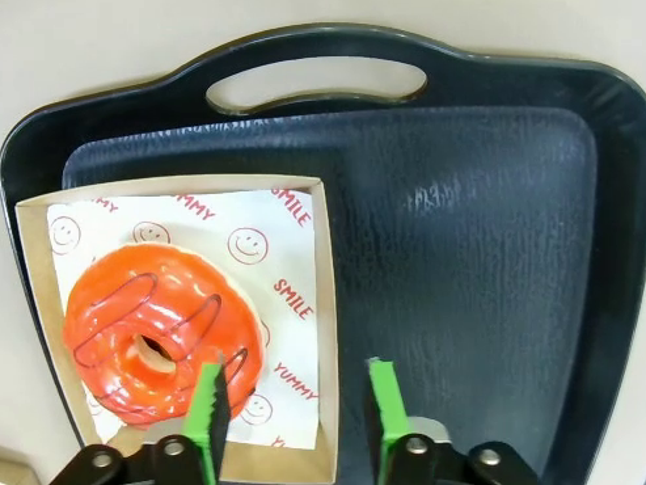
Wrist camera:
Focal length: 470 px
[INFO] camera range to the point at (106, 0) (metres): 0.18
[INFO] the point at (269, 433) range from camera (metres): 0.23
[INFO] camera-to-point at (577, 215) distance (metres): 0.20
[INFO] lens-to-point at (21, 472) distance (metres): 0.27
